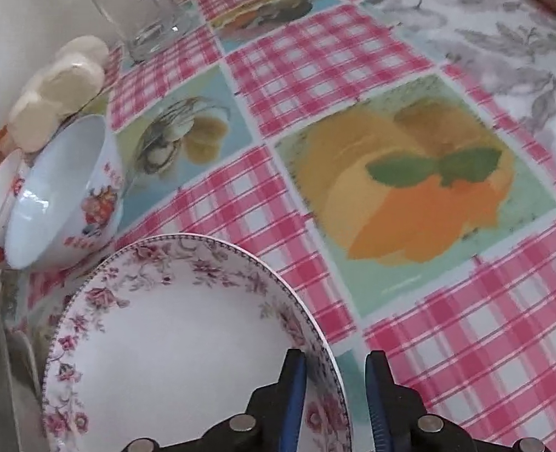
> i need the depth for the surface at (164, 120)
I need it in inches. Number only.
10.2
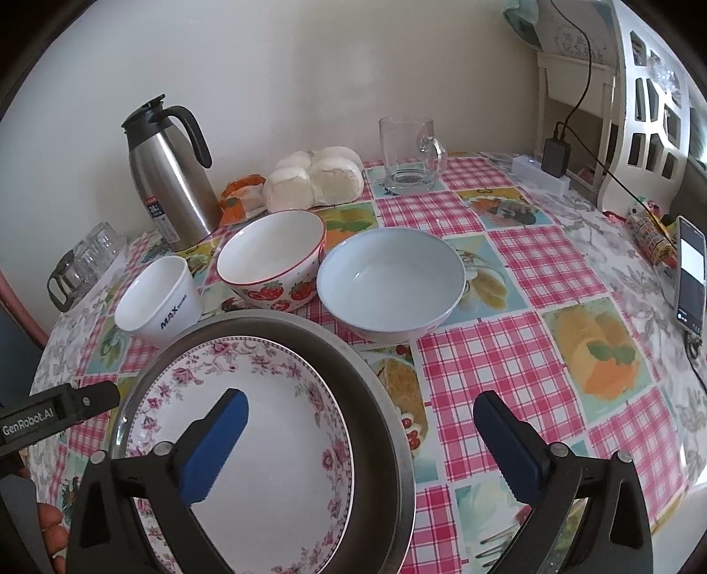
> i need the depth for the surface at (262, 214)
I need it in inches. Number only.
16.4
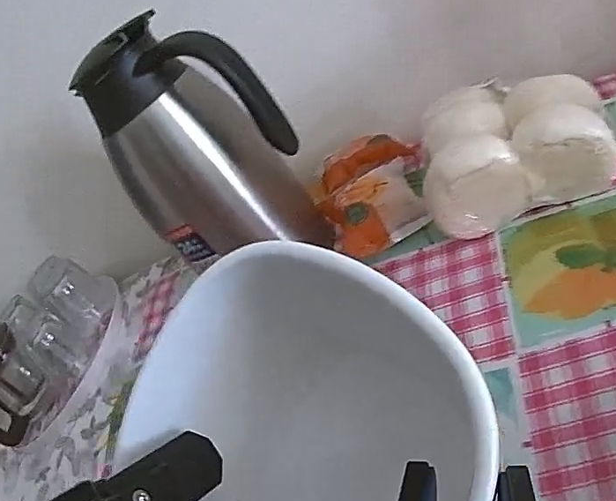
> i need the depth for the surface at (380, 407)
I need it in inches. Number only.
5.9
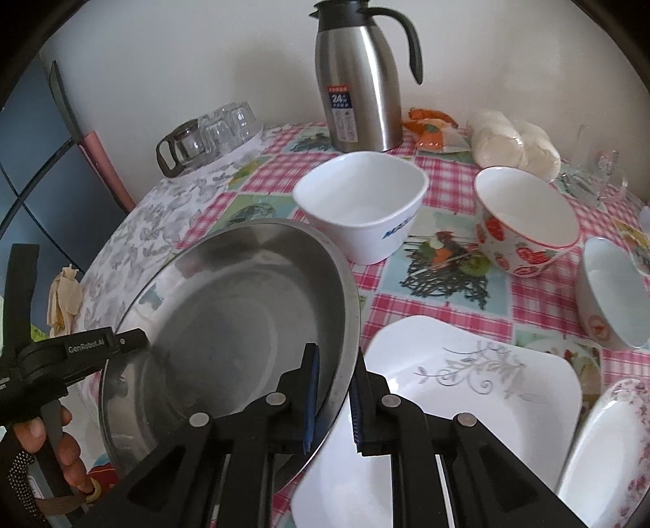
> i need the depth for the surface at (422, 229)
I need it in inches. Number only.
9.5
